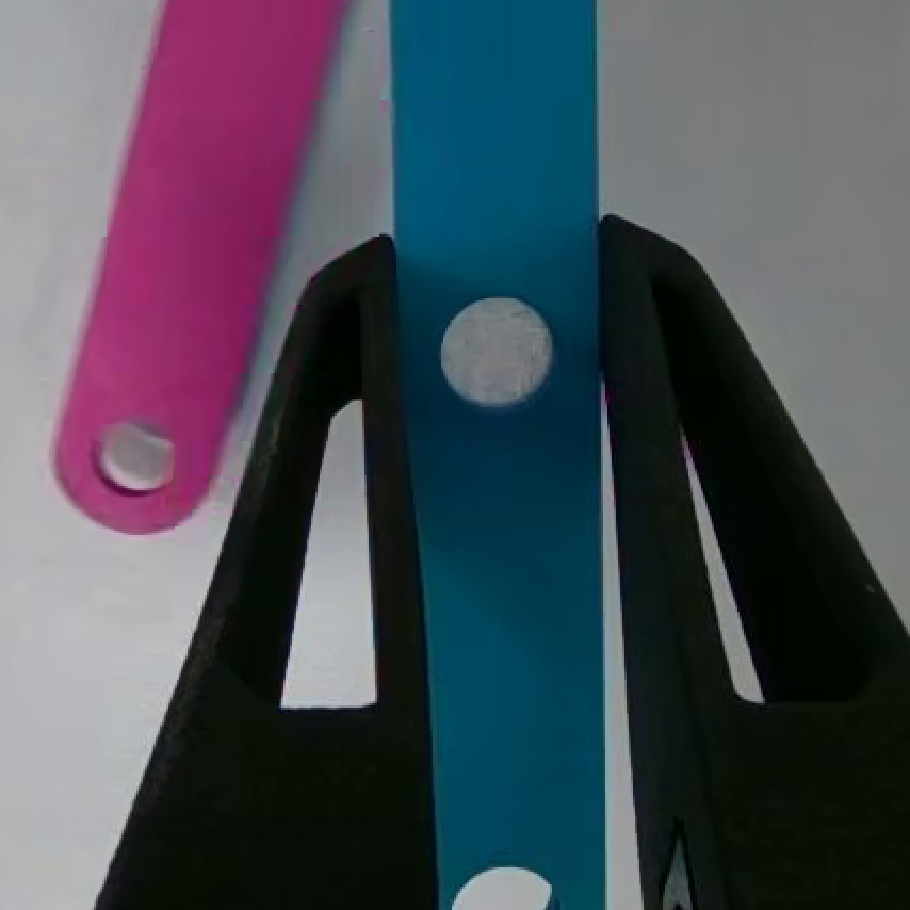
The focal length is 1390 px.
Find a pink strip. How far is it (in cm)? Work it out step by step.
Position in the image: (184, 186)
Endpoints: (163, 10), (328, 53)
Size in the image = √((328 − 163)² + (53 − 10)²) = 171 px
True size ≈ 2.0 cm
Distance from the camera = focal length × true size / size in the image = 1390 × 2.0 / 171 = 16.3 cm
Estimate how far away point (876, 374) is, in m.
0.176
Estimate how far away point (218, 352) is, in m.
0.167
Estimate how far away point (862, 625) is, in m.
0.088
